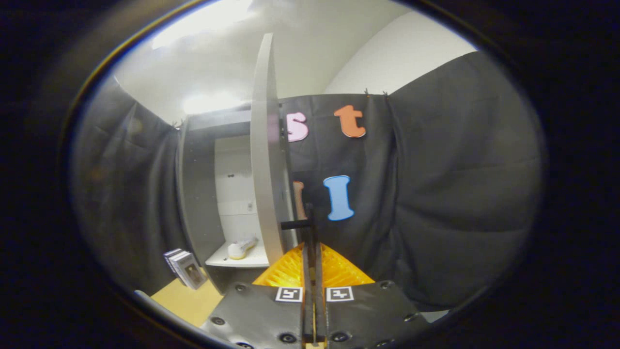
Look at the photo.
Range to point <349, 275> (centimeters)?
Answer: 8.8 centimeters.
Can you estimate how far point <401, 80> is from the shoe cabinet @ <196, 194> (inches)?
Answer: 55.5 inches.
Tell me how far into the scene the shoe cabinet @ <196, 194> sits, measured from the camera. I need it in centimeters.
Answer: 45.6 centimeters.
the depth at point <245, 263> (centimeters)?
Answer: 42.2 centimeters.
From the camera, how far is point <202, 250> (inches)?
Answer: 15.6 inches.
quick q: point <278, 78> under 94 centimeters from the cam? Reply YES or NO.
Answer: NO.
